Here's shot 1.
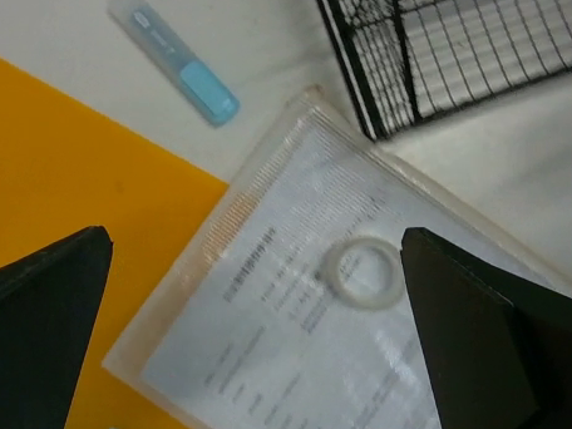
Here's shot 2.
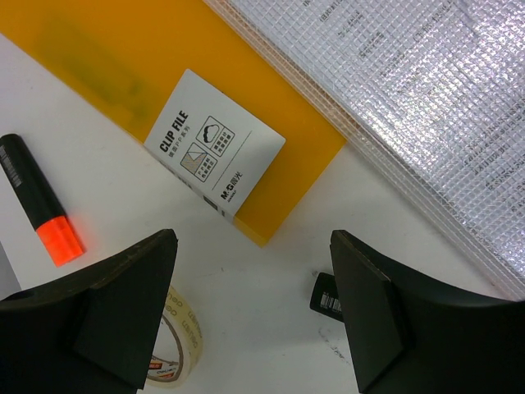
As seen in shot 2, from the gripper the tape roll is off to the left.
